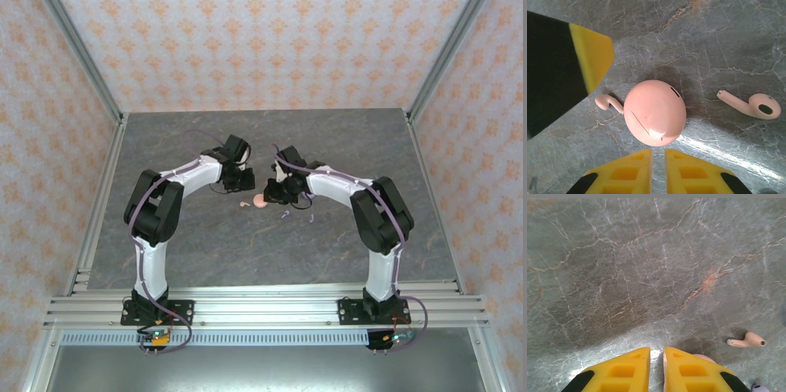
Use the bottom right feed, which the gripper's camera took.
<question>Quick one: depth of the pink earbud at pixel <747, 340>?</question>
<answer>14.3 cm or so.</answer>
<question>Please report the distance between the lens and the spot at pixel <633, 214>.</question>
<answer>I'd say 9.6 cm.</answer>
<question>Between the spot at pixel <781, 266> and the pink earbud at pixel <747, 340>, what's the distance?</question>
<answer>roughly 7.9 cm</answer>
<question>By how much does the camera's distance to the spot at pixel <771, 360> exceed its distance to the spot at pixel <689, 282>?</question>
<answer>The spot at pixel <771, 360> is farther by 5.5 cm.</answer>
